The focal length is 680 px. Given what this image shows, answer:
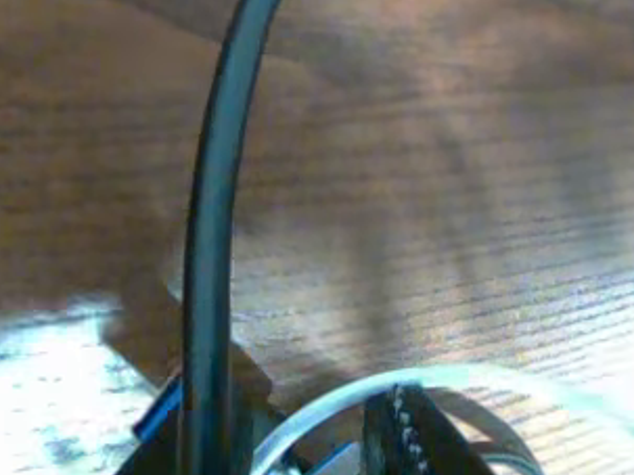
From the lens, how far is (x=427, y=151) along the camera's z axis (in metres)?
0.13

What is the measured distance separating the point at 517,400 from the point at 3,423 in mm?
113

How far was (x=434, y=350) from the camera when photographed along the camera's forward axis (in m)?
0.15

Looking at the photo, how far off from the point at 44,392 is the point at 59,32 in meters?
0.06

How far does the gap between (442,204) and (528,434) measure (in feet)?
0.23

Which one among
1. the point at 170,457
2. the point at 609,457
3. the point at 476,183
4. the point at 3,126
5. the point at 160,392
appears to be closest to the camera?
the point at 170,457

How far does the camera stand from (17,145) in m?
0.10

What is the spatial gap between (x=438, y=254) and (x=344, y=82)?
0.140 ft

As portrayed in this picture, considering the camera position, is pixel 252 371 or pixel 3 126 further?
pixel 252 371

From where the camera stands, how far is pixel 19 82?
3.69 inches

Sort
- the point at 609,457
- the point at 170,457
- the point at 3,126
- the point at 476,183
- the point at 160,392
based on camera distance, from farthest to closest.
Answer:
the point at 609,457 > the point at 476,183 > the point at 160,392 > the point at 3,126 > the point at 170,457

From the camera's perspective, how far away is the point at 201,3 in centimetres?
10.2

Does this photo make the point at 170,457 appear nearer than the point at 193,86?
Yes

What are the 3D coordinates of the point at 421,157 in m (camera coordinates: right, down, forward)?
(0.020, -0.015, 0.131)

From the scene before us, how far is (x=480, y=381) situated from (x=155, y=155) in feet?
0.30

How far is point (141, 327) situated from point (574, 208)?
0.10 meters

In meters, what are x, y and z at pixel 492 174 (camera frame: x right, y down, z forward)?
(0.036, -0.013, 0.141)

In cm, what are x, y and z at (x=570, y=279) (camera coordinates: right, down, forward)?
(5.9, 1.0, 16.2)

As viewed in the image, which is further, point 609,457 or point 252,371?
point 609,457

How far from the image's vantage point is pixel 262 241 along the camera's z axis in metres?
0.12

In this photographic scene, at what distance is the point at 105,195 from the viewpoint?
104 mm

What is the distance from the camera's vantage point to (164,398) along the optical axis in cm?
12.0

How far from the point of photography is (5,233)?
0.10 metres
